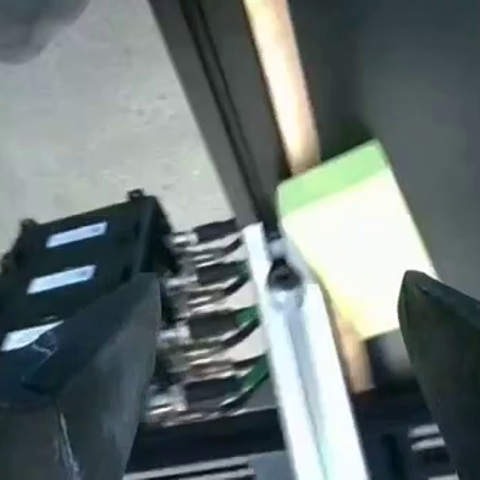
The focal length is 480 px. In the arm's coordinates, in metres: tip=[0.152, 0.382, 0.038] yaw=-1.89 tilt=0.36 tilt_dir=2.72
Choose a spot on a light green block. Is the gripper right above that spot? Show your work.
Light green block: pixel (352, 250)
Where the gripper would land: (291, 243)
Error right in the picture ≈ 0.016 m
Error up in the picture ≈ -0.003 m
Picture right, in the arm's axes = (cos(yaw), sin(yaw)) = (cos(-1.89), sin(-1.89)) = (-0.314, -0.949)
Picture up, in the arm's axes = (-sin(yaw), cos(yaw)) = (0.949, -0.314)
Move = error right × picture right + error up × picture up = 0.016 × (-0.314, -0.949) + (-0.003) × (0.949, -0.314) = (-0.008, -0.014) m
New position = tip + move = (0.152, 0.382) + (-0.008, -0.014) = (0.144, 0.368) m
Distance to move = √((-0.008)² + (-0.014)²) = 0.016 m
Lined up (within 0.02 m)? 0.016 < 0.02, so yes
